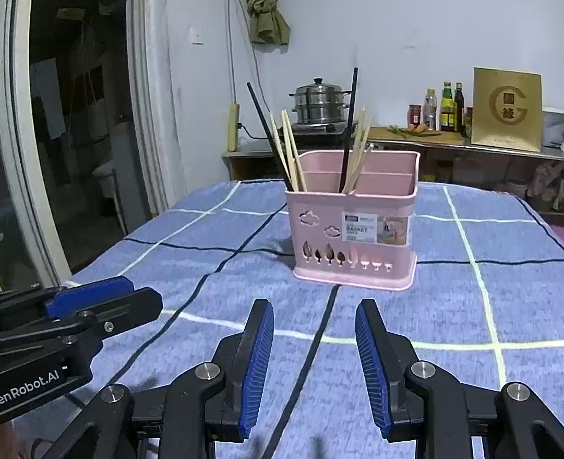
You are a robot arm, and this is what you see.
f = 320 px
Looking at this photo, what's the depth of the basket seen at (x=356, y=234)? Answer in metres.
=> Roughly 0.34 metres
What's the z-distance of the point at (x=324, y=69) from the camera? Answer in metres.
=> Roughly 1.64 metres
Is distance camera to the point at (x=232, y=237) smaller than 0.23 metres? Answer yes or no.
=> No
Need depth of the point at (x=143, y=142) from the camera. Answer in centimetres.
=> Roughly 134 centimetres
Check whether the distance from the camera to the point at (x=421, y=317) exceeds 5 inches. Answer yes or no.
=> Yes
